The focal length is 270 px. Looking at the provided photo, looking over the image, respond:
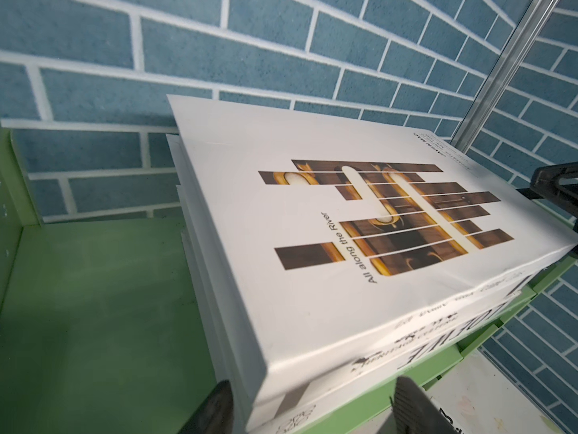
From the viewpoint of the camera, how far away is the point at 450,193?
0.193 m

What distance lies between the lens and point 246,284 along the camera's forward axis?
0.297ft

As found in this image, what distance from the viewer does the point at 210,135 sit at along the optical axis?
162mm

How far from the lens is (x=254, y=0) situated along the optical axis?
24.9cm

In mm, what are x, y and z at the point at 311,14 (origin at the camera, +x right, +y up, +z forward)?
(25, 188, 281)

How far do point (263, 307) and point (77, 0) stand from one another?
0.234m

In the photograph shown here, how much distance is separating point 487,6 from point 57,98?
57.5 cm

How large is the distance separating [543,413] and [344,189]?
0.804 meters

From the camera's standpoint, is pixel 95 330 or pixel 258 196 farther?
pixel 95 330

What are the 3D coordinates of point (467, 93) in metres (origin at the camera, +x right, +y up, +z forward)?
(0.373, 0.237, 0.539)

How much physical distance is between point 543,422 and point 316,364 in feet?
2.405

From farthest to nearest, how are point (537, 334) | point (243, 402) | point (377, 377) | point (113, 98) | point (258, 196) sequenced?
point (537, 334)
point (113, 98)
point (377, 377)
point (258, 196)
point (243, 402)

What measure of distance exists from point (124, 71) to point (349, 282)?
23.8 cm

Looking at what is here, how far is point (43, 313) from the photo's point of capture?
0.577ft

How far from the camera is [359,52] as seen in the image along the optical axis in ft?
1.107

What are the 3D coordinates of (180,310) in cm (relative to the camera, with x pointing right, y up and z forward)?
(-7.6, -6.3, 19.5)

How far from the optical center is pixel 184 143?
0.150 m

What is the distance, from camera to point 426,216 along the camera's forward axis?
6.22 inches

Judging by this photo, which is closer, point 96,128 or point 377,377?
point 377,377

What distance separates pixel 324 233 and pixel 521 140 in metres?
0.646

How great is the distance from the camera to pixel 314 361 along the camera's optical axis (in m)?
0.083

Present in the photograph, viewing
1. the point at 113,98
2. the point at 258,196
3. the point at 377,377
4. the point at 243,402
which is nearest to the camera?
the point at 243,402

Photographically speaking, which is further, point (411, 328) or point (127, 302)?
point (127, 302)
